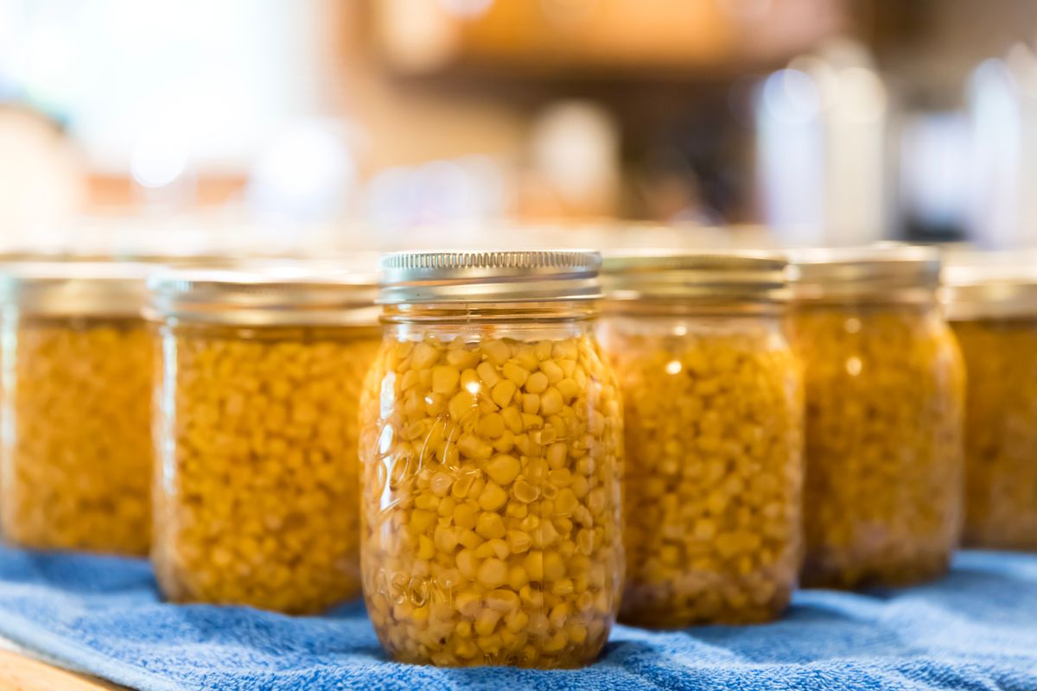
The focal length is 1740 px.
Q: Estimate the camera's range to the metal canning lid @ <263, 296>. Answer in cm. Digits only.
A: 62.5
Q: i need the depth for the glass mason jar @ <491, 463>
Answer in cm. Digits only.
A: 55.3
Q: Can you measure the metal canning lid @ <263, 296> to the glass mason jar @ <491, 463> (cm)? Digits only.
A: 12.3
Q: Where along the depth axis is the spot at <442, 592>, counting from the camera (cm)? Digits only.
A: 55.8
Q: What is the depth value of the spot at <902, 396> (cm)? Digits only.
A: 66.5
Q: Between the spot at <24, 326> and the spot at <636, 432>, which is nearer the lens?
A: spot at <636, 432>
